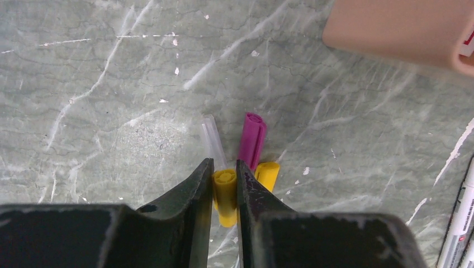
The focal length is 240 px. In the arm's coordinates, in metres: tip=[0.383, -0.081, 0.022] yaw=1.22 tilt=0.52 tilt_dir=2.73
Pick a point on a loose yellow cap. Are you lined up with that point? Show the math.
Loose yellow cap: pixel (224, 192)
Spot straight below the gripper: (226, 163)
Offset right in the image ≈ -0.001 m
Offset up in the image ≈ 0.000 m
Image right, in the arm's axes = (cos(yaw), sin(yaw)) = (cos(1.22), sin(1.22)) = (0.344, 0.939)
Image up, in the arm's axes = (-sin(yaw), cos(yaw)) = (-0.939, 0.344)
Move = offset right × image right + offset up × image up = -0.001 × (0.344, 0.939) + 0.000 × (-0.939, 0.344) = (0.000, -0.001) m
New position = tip + move = (0.383, -0.081) + (0.000, -0.001) = (0.383, -0.082) m
Length of the move = √(0.000² + (-0.001)²) = 0.001 m
Lined up (within 0.02 m)? 0.001 < 0.02, so yes
